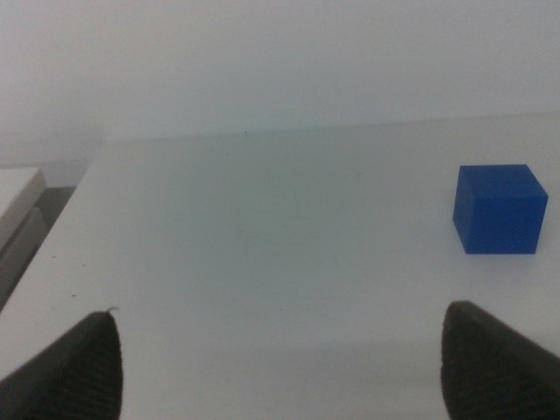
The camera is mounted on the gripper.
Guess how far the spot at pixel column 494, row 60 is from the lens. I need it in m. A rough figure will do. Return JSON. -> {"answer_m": 0.60}
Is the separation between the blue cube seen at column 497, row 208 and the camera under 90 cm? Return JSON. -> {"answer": true}
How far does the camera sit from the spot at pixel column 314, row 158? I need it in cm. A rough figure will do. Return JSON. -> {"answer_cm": 57}
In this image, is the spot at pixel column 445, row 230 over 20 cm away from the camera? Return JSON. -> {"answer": true}
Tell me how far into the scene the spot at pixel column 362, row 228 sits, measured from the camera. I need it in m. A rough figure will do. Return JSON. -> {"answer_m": 0.45}
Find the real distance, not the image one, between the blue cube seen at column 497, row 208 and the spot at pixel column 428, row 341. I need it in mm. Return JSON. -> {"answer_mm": 116}
